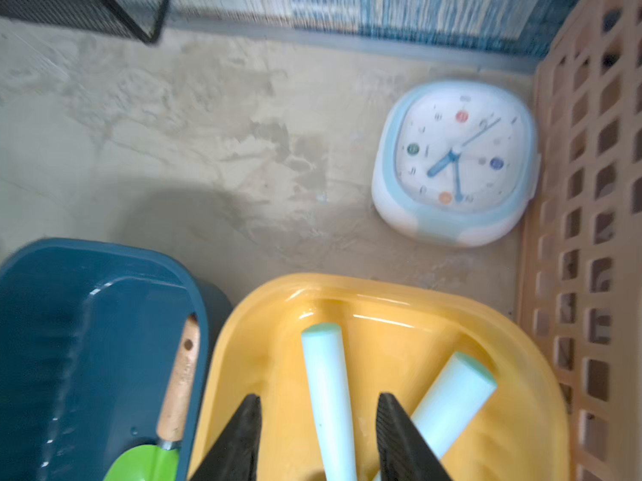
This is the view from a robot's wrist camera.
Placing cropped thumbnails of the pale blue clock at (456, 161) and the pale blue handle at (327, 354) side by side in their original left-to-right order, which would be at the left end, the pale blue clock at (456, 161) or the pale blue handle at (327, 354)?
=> the pale blue handle
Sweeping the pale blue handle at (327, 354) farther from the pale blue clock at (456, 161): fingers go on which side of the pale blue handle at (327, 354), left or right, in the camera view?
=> right
